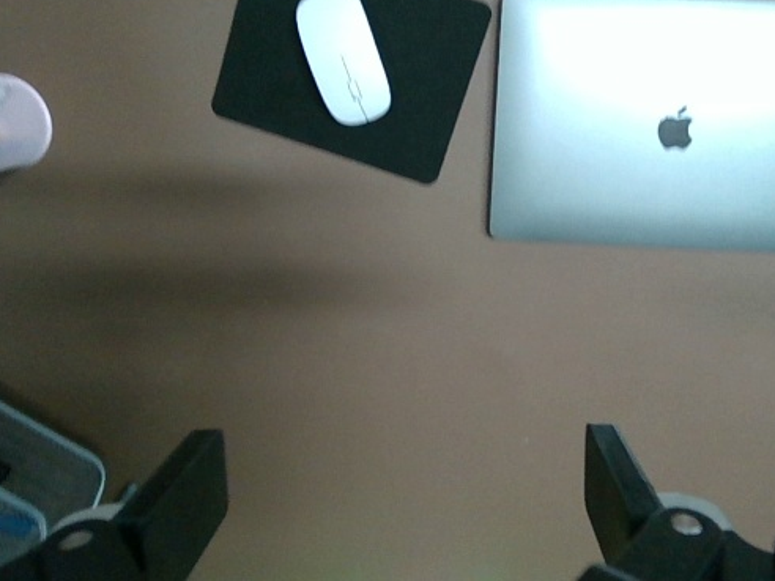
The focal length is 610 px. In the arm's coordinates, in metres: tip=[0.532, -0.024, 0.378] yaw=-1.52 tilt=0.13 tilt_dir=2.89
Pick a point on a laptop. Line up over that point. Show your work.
Laptop: pixel (665, 120)
Going straight down, the gripper lands at: (452, 189)
Gap right in the picture ≈ 0.180 m
Gap up in the picture ≈ 0.059 m
Picture right, in the arm's axes = (cos(yaw), sin(yaw)) = (cos(-1.52), sin(-1.52)) = (0.051, -0.999)
Picture up, in the arm's axes = (-sin(yaw), cos(yaw)) = (0.999, 0.051)
Move = gap right · picture right + gap up · picture up = 0.180 · (0.051, -0.999) + 0.059 · (0.999, 0.051) = (0.068, -0.177) m
Target = tip + move = (0.532, -0.024) + (0.068, -0.177) = (0.600, -0.201) m
Length of the move = √(0.068² + (-0.177)²) = 0.190 m
Already lined up (within 0.02 m)? 0.190 ≥ 0.02, so no
